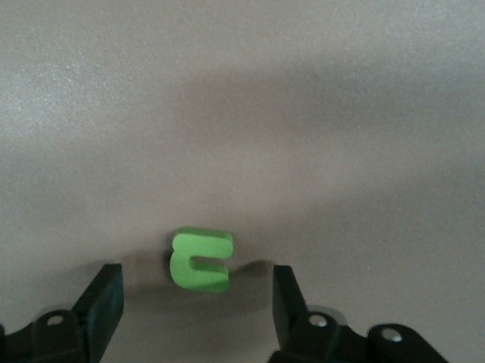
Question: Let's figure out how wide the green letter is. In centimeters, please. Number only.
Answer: 2.3

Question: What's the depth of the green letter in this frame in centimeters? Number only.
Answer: 15.2

